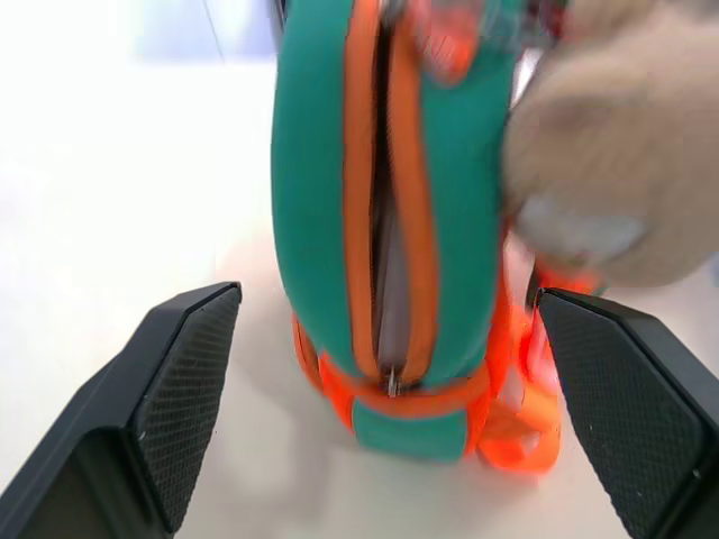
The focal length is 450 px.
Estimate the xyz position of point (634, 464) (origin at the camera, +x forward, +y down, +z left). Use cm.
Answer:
(6.9, 3.1, -4.3)

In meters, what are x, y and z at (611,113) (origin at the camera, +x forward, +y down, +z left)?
(0.088, -0.032, -0.051)

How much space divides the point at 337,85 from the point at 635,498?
0.297 ft

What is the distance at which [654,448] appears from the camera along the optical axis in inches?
2.53

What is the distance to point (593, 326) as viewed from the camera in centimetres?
8.2

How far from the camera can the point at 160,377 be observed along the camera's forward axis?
0.211ft

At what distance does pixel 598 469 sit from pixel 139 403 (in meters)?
0.08

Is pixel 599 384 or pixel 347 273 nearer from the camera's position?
pixel 599 384

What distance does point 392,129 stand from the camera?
9.3 centimetres

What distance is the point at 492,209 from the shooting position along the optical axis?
0.10 metres

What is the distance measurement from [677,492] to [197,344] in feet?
0.25

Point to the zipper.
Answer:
(389, 236)

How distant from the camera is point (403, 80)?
3.54 inches

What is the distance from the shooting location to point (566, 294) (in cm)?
9.3

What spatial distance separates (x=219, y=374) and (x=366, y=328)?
0.138ft

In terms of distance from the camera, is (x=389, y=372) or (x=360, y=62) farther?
(x=389, y=372)

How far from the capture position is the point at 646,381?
6.7 centimetres
